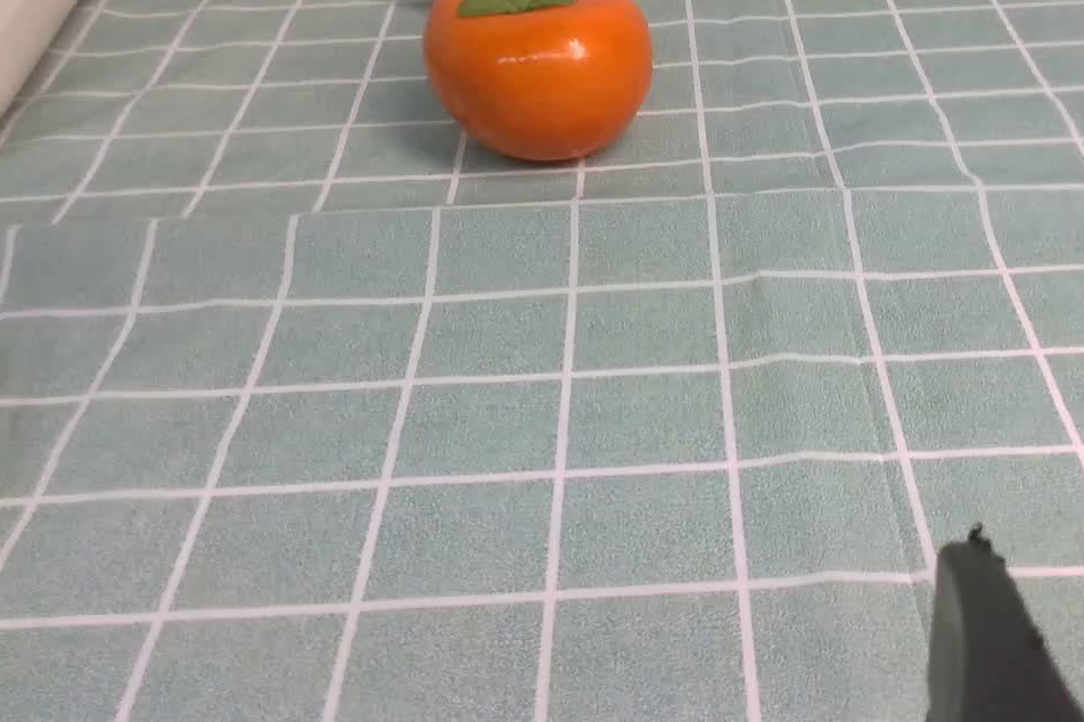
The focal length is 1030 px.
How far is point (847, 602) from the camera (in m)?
0.253
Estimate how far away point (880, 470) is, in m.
0.285
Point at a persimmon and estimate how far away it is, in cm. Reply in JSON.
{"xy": [538, 59], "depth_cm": 35.9}
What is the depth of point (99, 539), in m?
0.275
